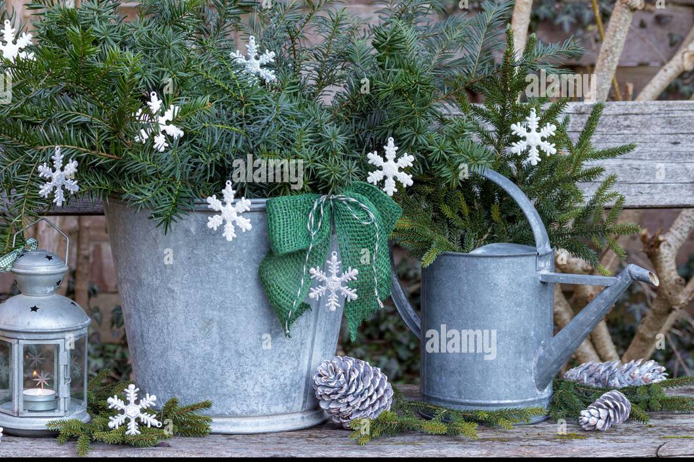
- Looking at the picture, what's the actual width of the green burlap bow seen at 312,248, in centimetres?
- Approx. 15.8 cm.
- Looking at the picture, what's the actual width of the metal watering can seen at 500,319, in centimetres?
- Approx. 28.5 cm.
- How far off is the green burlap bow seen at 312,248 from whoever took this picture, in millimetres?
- Approx. 1472 mm.
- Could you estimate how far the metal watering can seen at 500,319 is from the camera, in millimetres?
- Approx. 1540 mm.
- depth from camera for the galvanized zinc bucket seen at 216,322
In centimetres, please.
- Approx. 149.4 cm.
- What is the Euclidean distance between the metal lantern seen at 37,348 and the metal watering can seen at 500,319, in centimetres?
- Approx. 54.4 cm.
